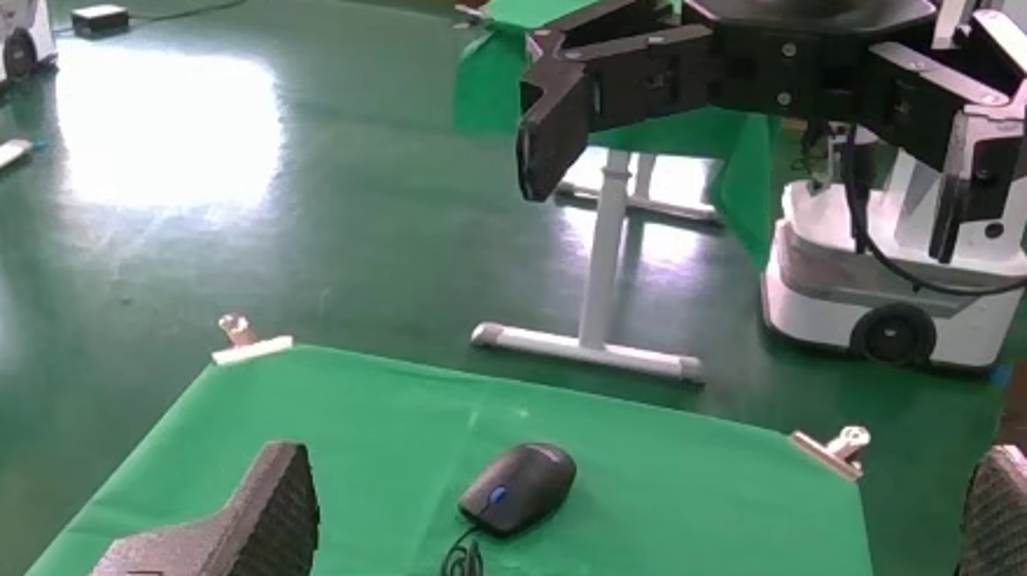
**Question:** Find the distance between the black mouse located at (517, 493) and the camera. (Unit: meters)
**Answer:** ~0.822 meters.

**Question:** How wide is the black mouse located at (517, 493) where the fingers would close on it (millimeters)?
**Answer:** ~63 millimeters.

